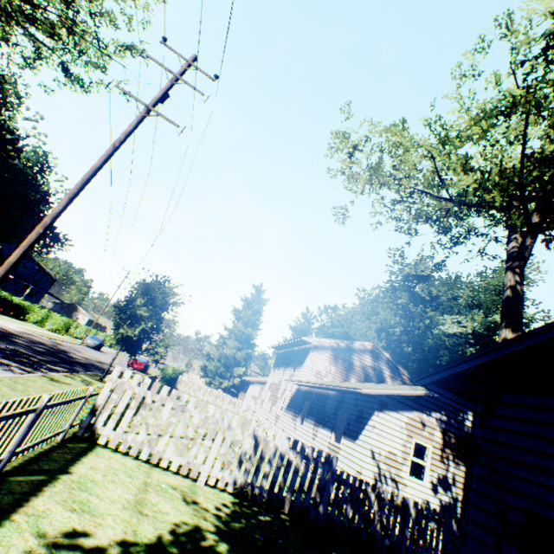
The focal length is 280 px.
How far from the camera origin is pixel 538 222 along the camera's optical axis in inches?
456

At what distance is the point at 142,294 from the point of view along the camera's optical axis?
58.1ft

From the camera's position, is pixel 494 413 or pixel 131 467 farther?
pixel 131 467

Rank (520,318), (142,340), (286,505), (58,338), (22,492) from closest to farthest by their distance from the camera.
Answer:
(22,492) → (286,505) → (520,318) → (142,340) → (58,338)

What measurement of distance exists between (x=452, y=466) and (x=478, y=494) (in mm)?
9573

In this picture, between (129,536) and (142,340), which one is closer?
(129,536)

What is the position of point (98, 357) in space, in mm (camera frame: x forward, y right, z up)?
(29922, -19309, -8743)

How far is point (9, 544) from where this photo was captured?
3.42 metres

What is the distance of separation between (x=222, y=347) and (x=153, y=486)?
5528cm

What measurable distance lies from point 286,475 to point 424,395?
8286mm

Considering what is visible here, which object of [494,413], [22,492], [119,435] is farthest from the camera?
[119,435]

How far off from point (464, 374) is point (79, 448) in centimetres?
933

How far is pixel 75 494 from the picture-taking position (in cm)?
495

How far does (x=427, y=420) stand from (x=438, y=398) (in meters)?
1.23

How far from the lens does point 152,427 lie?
455 inches

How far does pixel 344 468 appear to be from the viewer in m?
12.4

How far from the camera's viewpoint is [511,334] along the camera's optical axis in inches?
402

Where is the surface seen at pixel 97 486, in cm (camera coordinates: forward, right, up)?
(551, -357, -416)

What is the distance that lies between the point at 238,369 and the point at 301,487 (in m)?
40.9

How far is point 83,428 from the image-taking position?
24.2ft

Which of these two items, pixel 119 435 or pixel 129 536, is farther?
pixel 119 435

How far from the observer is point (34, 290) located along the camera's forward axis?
59.1m

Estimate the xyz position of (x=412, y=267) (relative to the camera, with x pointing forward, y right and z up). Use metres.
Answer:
(41.59, 20.34, 1.49)
